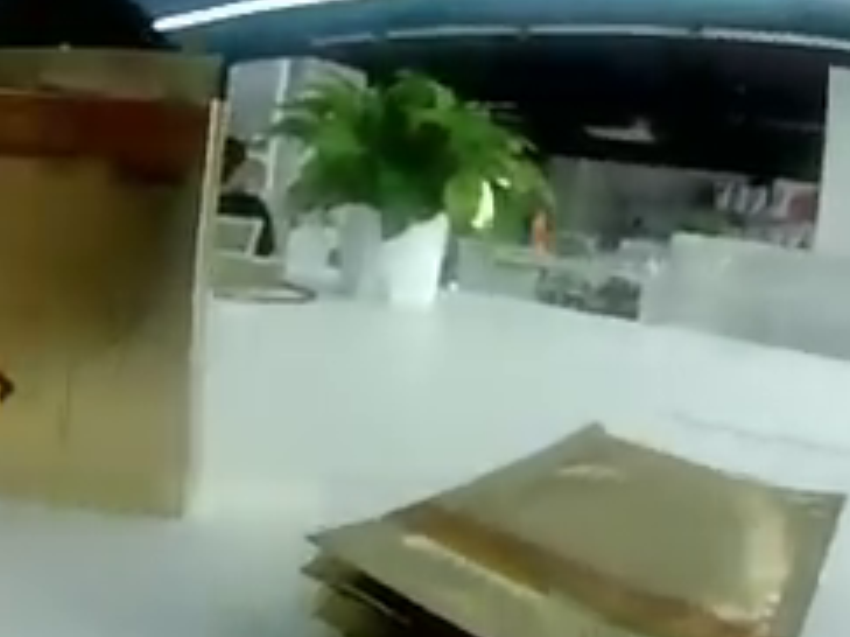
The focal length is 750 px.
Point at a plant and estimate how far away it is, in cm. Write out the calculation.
Position in the image: (411, 148)
Edge pixels: (307, 158), (531, 147)
Size in the image = √((531 − 307)² + (158 − 147)²) = 224 px
Actual size ≈ 29.5 cm
Distance from the camera = focal length × actual size / size in the image = 750 × 29.5 / 224 = 98.8 cm
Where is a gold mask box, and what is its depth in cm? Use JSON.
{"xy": [61, 166], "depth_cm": 22.5}
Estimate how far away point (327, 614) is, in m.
0.201
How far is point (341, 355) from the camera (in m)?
0.615
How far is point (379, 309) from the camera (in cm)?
95.2
